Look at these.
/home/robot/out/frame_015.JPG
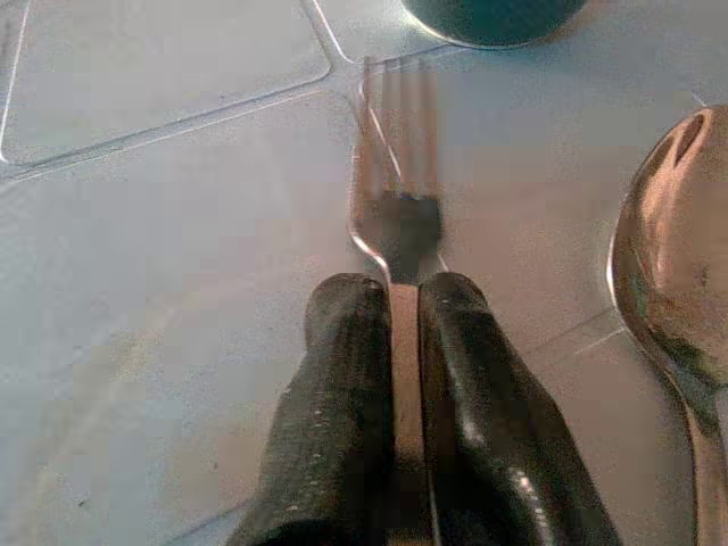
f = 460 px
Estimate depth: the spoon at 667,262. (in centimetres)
10.6 centimetres.
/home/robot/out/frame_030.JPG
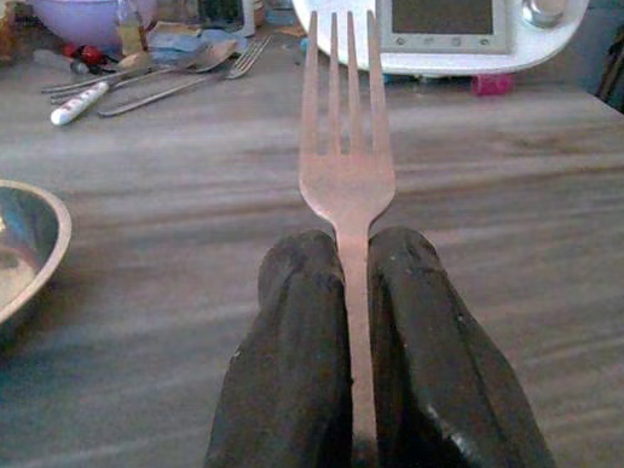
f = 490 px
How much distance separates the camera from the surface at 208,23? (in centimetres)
58.2 centimetres.
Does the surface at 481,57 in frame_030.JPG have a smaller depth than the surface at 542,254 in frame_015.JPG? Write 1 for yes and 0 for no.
0
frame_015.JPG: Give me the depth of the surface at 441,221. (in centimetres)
12.0 centimetres.
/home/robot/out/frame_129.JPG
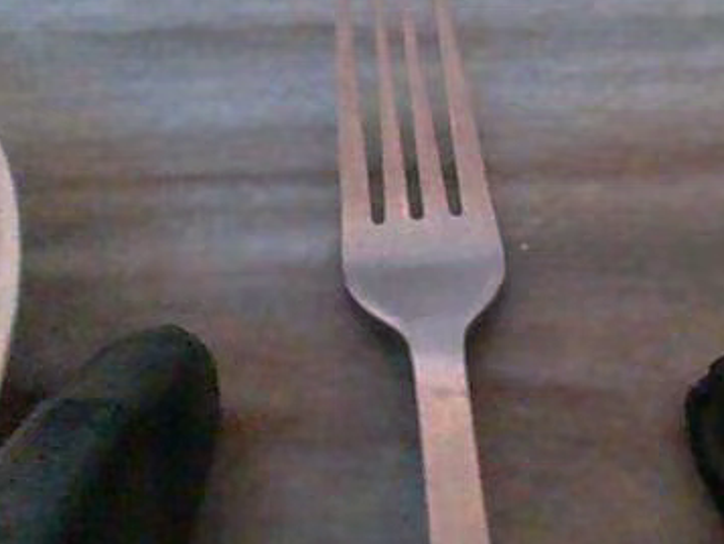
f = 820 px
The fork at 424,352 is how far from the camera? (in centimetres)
10.1 centimetres.
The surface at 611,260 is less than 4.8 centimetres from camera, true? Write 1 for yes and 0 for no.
0
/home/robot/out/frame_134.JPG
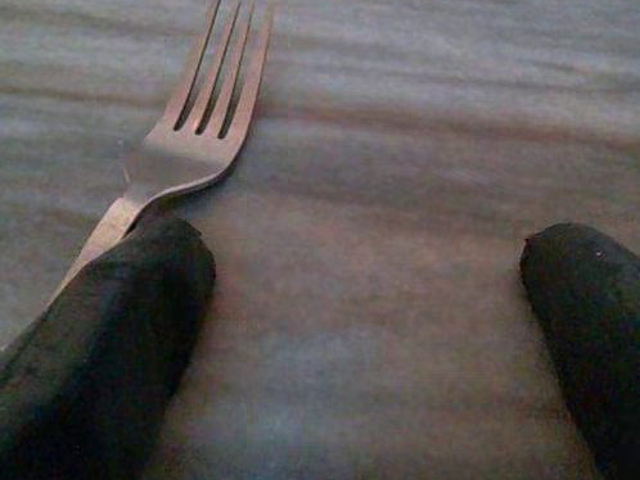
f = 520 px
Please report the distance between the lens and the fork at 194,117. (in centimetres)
12.3 centimetres.
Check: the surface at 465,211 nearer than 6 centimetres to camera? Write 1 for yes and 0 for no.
0
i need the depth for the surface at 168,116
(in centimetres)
12.3 centimetres.
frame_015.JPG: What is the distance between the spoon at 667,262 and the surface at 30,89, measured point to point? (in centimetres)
17.6 centimetres.
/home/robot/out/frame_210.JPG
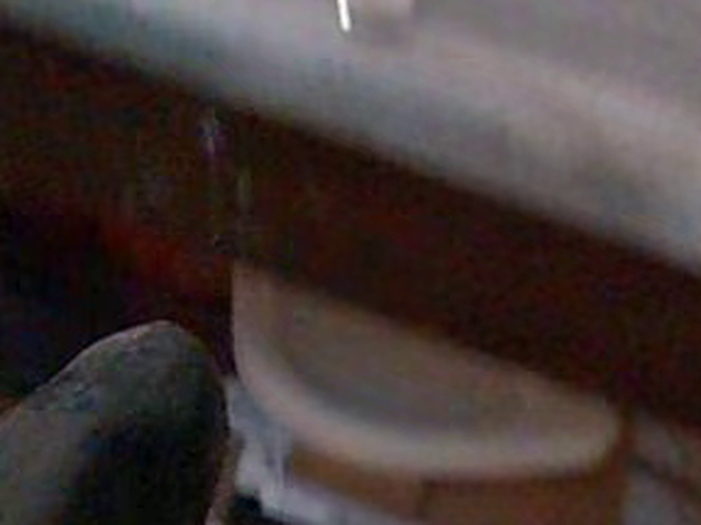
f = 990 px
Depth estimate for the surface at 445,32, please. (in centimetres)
28.8 centimetres.
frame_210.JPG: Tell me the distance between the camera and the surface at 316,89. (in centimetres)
27.8 centimetres.
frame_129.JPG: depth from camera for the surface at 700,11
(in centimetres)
14.0 centimetres.
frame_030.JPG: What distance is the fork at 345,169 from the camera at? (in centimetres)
12.3 centimetres.
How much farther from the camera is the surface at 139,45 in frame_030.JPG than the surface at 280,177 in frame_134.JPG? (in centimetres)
38.6 centimetres.
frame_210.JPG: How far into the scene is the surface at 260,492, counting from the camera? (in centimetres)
72.5 centimetres.
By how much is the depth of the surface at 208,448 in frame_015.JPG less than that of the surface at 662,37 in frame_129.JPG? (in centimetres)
4.5 centimetres.
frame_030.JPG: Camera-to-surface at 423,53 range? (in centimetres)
42.7 centimetres.
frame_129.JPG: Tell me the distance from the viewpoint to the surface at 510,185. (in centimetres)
11.9 centimetres.
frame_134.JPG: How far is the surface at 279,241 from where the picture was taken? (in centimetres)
10.3 centimetres.
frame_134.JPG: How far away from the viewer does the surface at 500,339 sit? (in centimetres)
9.1 centimetres.
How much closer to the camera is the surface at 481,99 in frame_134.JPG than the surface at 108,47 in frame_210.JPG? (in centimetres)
16.6 centimetres.
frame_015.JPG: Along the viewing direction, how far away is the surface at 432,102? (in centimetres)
14.0 centimetres.
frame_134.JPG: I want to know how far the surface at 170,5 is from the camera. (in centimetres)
15.4 centimetres.
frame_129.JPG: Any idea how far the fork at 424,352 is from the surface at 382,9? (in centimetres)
7.4 centimetres.
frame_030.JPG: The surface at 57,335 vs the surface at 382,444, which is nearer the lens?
The surface at 382,444.
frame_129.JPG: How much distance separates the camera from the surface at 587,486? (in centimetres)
9.1 centimetres.
